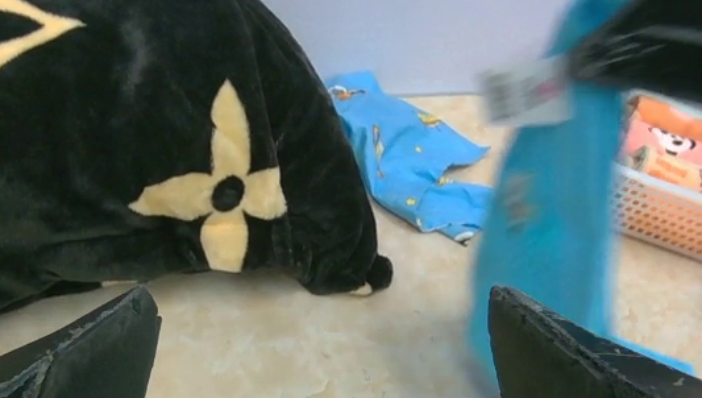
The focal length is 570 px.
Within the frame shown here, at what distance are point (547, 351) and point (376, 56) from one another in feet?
2.353

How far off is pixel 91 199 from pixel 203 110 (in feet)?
0.328

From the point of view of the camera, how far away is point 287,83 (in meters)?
0.459

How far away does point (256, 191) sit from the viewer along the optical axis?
442mm

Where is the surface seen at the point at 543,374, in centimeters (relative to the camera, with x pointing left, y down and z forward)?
(-3.8, 3.5, 11.4)

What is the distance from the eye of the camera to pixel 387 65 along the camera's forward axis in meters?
0.813

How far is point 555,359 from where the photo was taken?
10.8 centimetres

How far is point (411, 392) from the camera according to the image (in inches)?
18.57

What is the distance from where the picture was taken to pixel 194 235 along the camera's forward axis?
17.12 inches

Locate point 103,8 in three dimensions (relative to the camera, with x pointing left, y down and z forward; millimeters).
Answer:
(176, -135, 400)

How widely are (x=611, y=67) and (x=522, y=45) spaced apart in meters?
0.694

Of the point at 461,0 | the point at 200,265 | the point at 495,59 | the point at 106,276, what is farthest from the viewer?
the point at 495,59

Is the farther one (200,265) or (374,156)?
(374,156)

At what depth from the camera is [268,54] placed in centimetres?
45.8

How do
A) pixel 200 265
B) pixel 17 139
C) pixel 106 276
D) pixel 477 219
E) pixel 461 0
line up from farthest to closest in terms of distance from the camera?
pixel 461 0, pixel 477 219, pixel 200 265, pixel 106 276, pixel 17 139

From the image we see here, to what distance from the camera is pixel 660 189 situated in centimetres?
60.4

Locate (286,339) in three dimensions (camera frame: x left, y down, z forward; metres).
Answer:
(0.056, 0.120, 0.478)

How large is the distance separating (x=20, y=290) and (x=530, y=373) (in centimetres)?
38.1

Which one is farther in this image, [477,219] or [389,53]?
[389,53]

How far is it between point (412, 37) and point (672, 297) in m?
0.455

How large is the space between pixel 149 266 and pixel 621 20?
34.0 centimetres

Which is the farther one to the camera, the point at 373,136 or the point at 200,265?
the point at 373,136

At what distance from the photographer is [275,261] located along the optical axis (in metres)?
0.453
